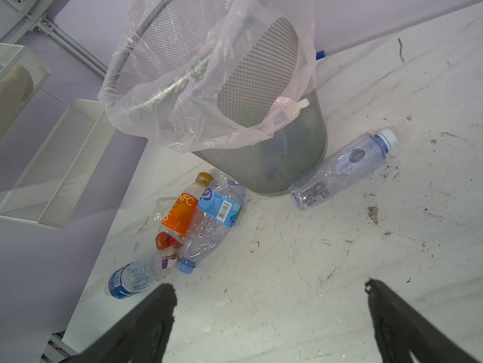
How far forward must the end effector still travel before its fingertips come level with the bottle located at x=361, y=156? Report lengths in centimeters. Number only. 23.1
By how much, and which way, is the bottle located at x=361, y=156 off to the side of the gripper? Report lengths in centimeters. Number only. Count left as positive. -14.7
